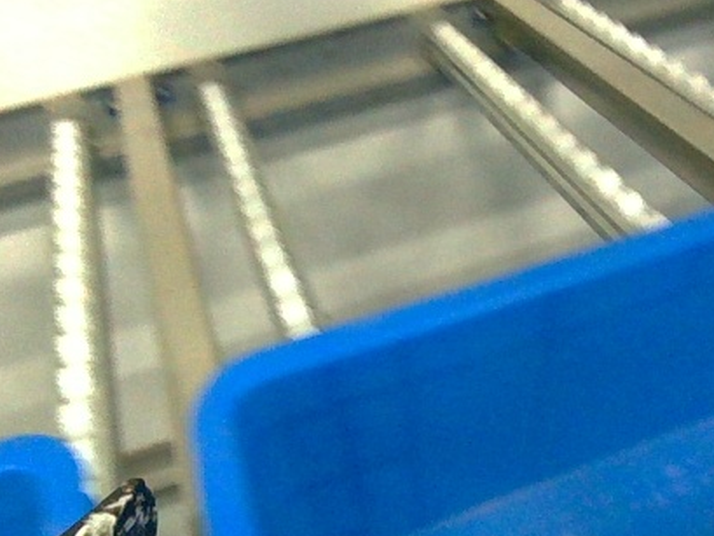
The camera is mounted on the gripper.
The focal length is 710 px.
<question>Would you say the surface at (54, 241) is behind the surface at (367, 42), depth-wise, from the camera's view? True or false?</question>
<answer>False.</answer>
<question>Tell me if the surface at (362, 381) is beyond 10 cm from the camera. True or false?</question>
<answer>True.</answer>
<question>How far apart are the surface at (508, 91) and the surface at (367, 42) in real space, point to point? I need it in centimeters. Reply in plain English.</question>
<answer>Approximately 20.9 cm.</answer>
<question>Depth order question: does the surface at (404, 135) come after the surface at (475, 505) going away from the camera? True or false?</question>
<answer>True.</answer>
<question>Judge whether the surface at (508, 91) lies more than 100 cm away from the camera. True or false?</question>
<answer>False.</answer>
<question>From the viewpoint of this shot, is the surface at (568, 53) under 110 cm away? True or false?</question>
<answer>True.</answer>
